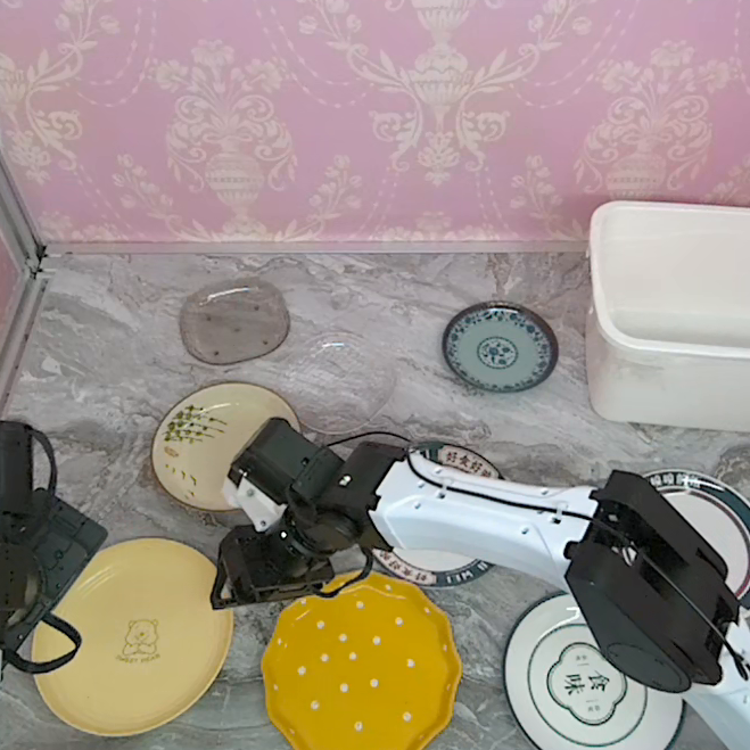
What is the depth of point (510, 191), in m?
1.197
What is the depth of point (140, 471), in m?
1.004
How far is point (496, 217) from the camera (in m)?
1.242
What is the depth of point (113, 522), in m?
0.965
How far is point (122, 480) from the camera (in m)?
1.000
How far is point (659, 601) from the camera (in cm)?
54.6
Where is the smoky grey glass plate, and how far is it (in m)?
(227, 322), 1.151 m
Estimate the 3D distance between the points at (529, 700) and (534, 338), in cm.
46.3
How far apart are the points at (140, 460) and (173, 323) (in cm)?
20.8
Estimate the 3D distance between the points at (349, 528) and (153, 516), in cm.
38.1
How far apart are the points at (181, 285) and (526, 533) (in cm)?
75.4
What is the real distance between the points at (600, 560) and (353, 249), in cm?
77.7
